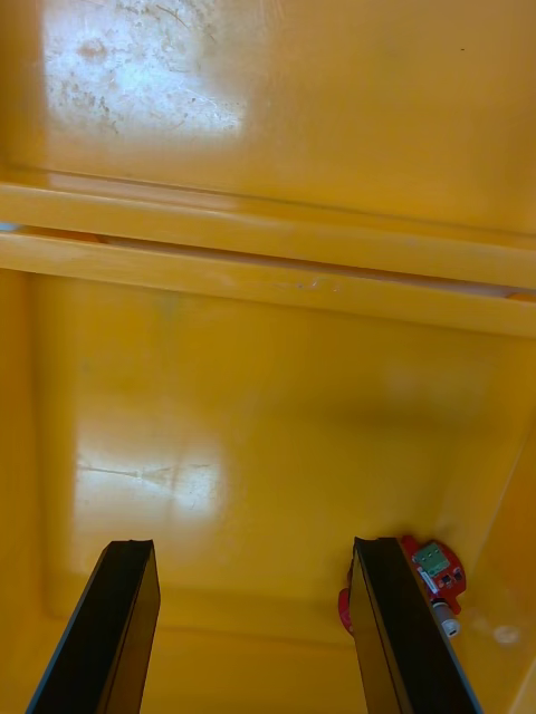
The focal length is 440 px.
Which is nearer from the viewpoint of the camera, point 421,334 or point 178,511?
point 421,334

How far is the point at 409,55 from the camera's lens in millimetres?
202

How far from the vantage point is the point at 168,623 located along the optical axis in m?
0.324

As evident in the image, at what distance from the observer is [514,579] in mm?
271

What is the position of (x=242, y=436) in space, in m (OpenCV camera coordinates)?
(-0.009, 0.056, 0.270)

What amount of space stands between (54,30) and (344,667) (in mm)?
430

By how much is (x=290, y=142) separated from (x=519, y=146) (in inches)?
4.46

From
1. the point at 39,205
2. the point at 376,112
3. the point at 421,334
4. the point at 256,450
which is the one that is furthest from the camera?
the point at 256,450

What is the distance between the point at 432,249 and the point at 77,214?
139mm

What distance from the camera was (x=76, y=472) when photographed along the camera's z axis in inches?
11.08

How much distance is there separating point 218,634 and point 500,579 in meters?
0.203

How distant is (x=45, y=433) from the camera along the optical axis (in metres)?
0.273

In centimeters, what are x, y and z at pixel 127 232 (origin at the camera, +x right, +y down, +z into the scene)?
(-5.1, -4.5, 17.1)

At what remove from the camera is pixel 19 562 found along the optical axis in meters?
0.285

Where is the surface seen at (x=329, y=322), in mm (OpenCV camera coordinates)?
(40, -13, 245)

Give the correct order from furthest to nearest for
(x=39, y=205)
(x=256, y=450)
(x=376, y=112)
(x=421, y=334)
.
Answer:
(x=256, y=450) → (x=421, y=334) → (x=376, y=112) → (x=39, y=205)

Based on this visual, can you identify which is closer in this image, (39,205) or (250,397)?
(39,205)

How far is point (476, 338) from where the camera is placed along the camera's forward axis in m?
0.247

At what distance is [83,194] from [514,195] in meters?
0.206

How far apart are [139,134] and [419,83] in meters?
0.137

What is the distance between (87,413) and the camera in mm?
267

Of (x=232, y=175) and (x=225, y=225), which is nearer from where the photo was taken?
(x=225, y=225)

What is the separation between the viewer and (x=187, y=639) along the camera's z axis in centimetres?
32.1
